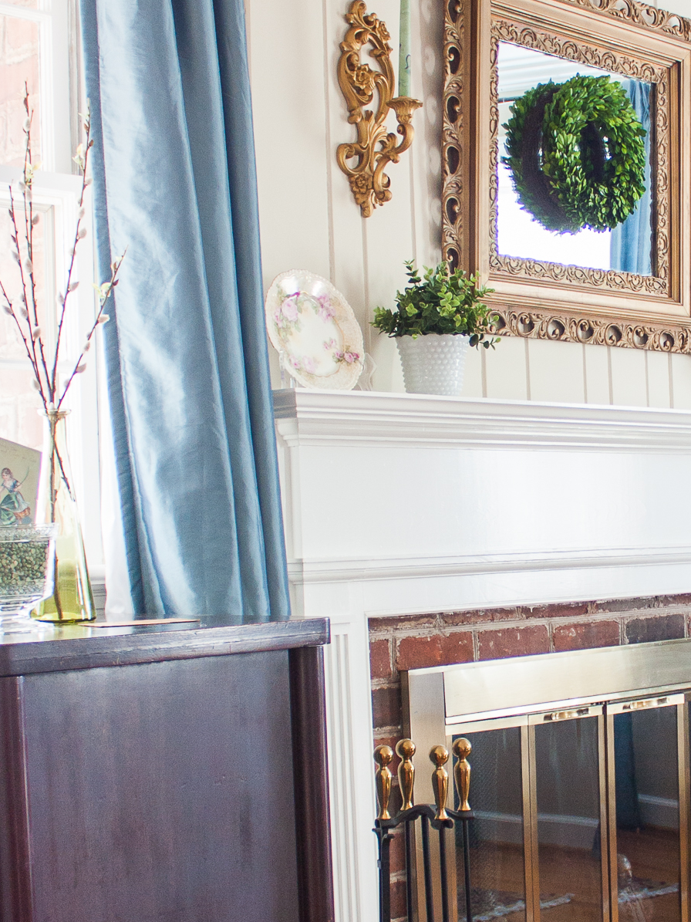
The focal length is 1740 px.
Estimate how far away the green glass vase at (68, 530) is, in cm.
242.4
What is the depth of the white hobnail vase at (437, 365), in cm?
315.0
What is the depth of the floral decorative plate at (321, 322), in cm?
302.0
